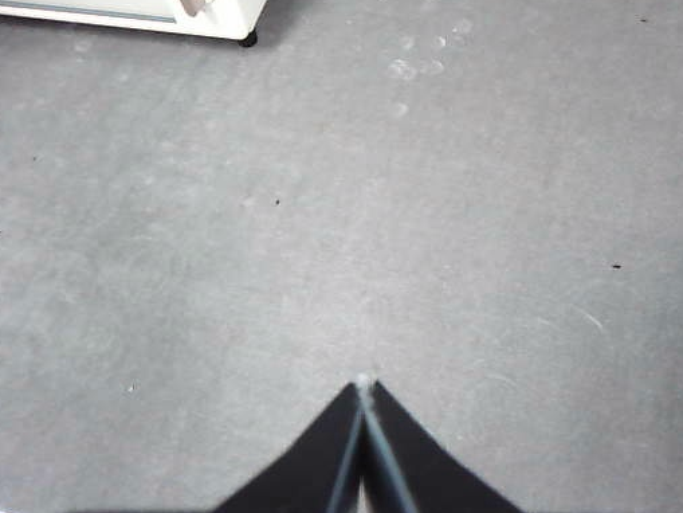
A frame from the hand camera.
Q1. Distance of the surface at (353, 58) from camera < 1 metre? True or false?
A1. true

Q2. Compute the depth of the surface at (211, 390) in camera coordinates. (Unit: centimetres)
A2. From the lens, the surface at (211, 390) is about 39.5 centimetres away.

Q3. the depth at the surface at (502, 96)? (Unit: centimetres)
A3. The camera sees the surface at (502, 96) at a depth of 48.7 centimetres.

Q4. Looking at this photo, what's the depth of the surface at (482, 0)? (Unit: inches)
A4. In this image, the depth of the surface at (482, 0) is roughly 21.4 inches.

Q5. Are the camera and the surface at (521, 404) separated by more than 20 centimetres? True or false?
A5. true

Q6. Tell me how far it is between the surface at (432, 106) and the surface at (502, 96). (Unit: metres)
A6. As the crow flies, the surface at (432, 106) to the surface at (502, 96) is 0.056 metres.

